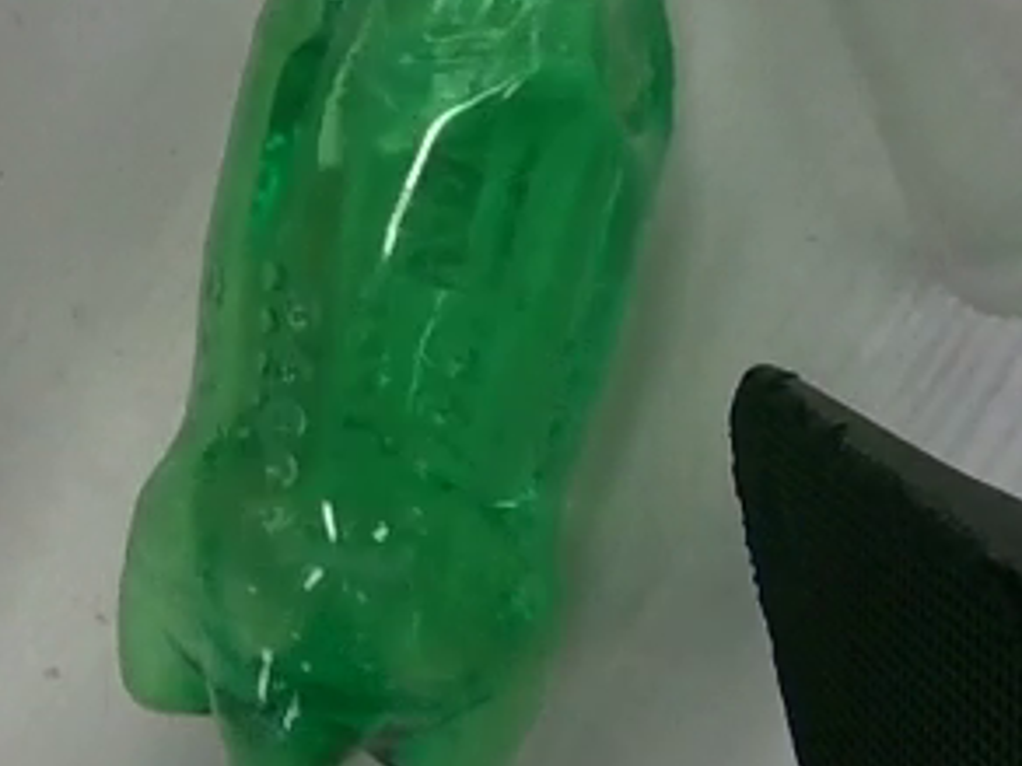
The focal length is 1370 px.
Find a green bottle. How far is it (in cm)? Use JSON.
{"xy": [446, 148], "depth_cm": 17.7}
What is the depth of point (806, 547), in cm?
11.7
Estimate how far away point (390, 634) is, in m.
0.17
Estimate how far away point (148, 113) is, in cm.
23.3
